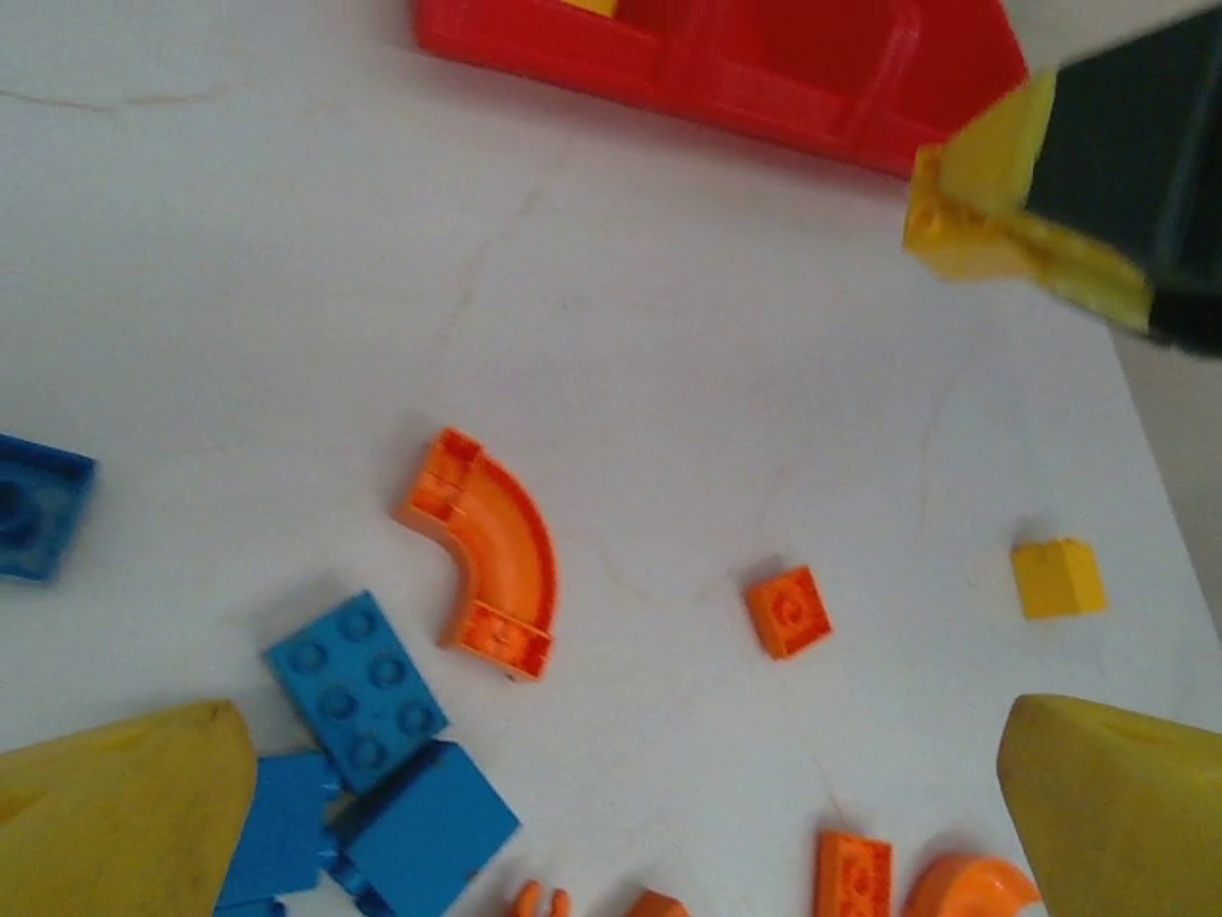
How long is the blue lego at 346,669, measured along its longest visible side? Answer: 0.047 m.
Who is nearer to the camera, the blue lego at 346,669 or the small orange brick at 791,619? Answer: The blue lego.
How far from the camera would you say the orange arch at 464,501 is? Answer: 0.252 m.
